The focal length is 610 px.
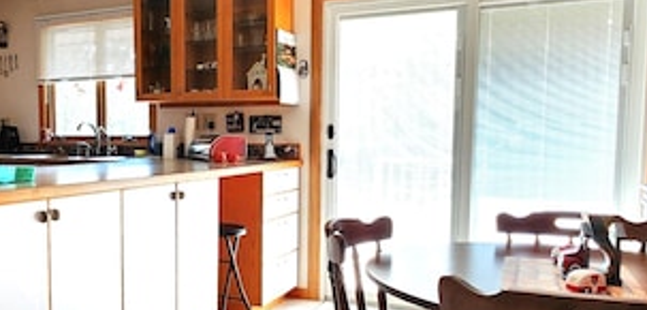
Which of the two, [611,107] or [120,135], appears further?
[120,135]

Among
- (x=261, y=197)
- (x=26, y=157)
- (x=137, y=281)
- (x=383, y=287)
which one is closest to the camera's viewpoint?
(x=383, y=287)

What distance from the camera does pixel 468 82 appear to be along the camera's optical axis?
3847 millimetres

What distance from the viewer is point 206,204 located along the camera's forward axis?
2931 mm

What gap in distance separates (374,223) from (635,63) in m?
2.17

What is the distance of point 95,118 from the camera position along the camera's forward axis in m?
4.69

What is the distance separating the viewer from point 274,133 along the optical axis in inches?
162

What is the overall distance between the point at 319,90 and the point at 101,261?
2.21 meters

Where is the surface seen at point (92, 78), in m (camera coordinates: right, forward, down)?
(-1.83, 4.63, -0.61)

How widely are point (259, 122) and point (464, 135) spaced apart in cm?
130

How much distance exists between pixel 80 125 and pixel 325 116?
6.70ft

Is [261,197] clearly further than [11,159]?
No

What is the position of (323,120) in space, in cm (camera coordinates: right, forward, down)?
(-2, 408, -22)

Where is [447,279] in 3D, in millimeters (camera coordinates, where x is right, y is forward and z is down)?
(213, 1133, 223)

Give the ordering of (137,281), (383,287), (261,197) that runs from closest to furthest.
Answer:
1. (383,287)
2. (137,281)
3. (261,197)

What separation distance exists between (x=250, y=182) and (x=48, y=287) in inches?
69.7

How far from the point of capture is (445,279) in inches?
44.7

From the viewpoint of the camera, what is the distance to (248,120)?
4.16 meters

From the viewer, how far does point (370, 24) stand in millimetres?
4036

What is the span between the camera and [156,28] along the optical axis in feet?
13.7

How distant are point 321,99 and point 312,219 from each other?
2.60 ft

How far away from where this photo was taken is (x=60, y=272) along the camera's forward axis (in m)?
1.95

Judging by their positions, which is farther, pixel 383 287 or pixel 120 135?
pixel 120 135
